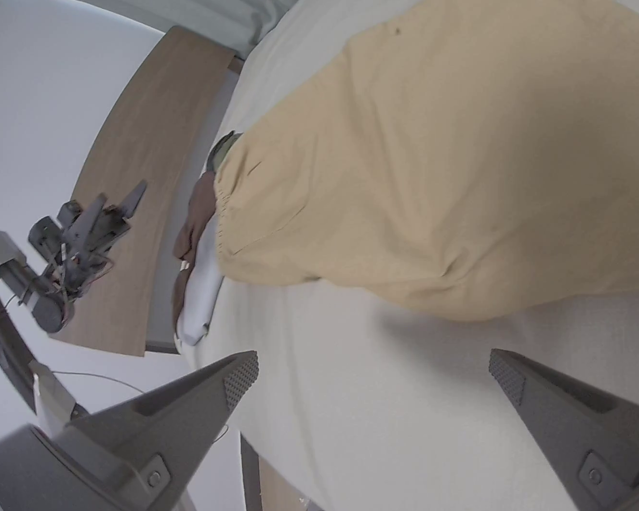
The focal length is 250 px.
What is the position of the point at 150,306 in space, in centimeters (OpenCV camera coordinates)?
(-63.7, 19.4, 87.1)

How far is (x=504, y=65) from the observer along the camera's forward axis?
0.321 feet

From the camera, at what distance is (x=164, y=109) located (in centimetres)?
93.2

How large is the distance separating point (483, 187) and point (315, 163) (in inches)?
6.20

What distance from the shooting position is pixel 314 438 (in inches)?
7.54

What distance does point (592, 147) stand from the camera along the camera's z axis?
2.50 inches

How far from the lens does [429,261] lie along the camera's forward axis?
12.0 cm

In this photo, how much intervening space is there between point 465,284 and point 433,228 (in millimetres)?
35

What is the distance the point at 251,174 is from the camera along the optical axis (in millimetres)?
340

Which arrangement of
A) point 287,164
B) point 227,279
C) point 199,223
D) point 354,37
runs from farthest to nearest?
point 199,223 > point 227,279 > point 287,164 > point 354,37

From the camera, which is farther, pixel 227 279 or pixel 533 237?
pixel 227 279

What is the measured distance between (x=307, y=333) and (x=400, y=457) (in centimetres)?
12.3

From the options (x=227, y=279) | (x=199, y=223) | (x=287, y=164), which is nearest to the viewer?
(x=287, y=164)

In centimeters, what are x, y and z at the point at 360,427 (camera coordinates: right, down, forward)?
(2.4, 12.0, 15.5)

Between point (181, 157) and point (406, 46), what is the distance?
1.083 m

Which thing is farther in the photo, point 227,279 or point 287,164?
point 227,279

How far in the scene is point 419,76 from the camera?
0.447 feet

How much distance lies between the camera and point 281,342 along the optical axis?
0.254 meters

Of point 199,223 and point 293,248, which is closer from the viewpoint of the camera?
point 293,248

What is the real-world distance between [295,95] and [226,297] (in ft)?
1.068

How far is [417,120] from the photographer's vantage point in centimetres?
13.6

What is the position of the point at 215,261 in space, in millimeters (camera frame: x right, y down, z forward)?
(-195, 14, 463)

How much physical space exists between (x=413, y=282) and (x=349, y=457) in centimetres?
14.3
